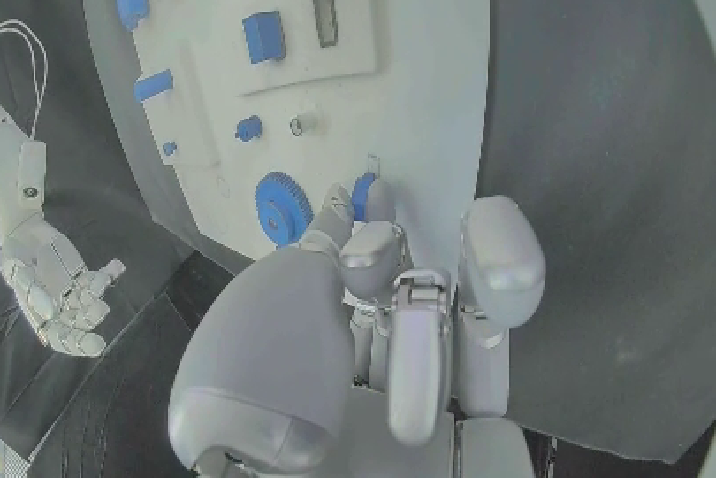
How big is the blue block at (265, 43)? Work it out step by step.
Actual size ≈ 2.2 cm
Opposite edges: (260, 13), (268, 60)
Size in pixels = √((268 − 260)² + (60 − 13)²) = 48 px
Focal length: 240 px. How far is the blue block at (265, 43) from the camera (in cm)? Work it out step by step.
Depth = focal length × actual size ÷ size in pixels = 240 × 2.2 ÷ 48 = 11.0 cm
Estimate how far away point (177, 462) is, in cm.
53.2
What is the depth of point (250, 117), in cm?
17.5
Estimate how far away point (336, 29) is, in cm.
10.0
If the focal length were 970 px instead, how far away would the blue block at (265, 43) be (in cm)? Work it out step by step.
Depth = focal length × actual size ÷ size in pixels = 970 × 2.2 ÷ 48 = 44.5 cm
